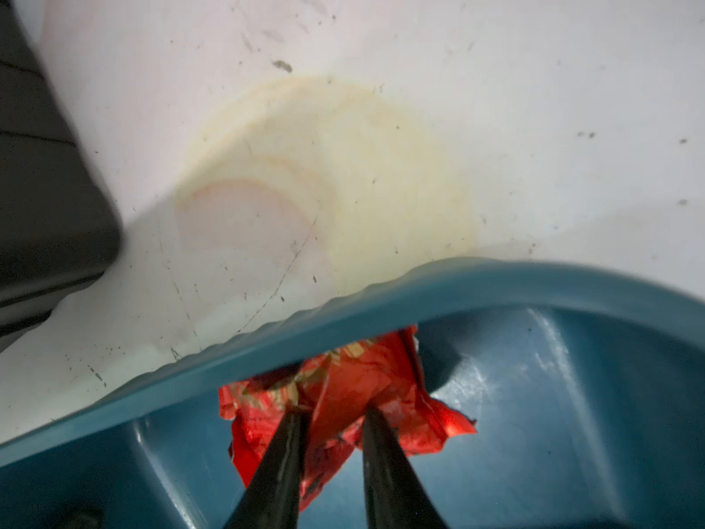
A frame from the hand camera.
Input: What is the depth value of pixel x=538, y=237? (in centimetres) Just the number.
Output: 11
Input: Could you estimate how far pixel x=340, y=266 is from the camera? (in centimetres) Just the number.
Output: 13
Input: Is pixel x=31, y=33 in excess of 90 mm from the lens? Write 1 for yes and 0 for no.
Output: 1
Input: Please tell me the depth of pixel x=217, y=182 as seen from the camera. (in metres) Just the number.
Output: 0.14
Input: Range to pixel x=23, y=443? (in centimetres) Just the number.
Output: 9
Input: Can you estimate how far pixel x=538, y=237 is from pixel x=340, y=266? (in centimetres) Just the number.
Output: 7
